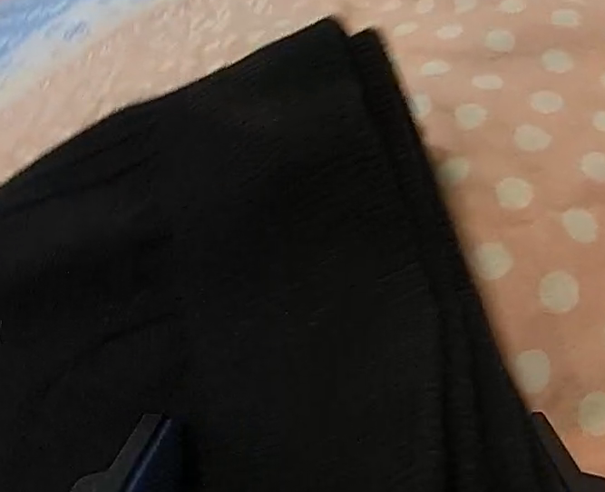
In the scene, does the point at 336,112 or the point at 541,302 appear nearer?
the point at 541,302

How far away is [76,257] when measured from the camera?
0.141 m

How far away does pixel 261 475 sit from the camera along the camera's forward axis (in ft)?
0.327

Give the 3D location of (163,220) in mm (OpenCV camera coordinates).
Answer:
(-35, -7, 139)

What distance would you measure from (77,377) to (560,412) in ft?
0.362

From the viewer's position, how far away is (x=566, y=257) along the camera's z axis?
109mm

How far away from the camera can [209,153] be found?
5.58 inches

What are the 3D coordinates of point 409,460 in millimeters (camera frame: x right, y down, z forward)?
(18, 36, 87)

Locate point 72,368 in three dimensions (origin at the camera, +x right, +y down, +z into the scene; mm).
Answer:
(-59, 30, 130)

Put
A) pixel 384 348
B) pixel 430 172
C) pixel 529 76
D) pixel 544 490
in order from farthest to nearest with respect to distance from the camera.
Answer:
1. pixel 529 76
2. pixel 430 172
3. pixel 384 348
4. pixel 544 490

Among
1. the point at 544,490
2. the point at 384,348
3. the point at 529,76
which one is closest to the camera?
the point at 544,490

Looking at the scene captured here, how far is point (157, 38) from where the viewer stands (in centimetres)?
32.4

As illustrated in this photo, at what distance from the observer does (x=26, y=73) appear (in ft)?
1.458

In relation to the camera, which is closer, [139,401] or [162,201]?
[139,401]

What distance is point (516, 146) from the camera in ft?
0.429

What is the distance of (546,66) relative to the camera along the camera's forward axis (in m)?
0.145

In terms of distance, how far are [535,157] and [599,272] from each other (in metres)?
0.036

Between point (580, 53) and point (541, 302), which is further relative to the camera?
point (580, 53)

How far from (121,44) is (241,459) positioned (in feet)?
1.090

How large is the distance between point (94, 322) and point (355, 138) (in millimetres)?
79

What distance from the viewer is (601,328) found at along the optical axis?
0.097 metres

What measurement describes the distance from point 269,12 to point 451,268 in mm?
207
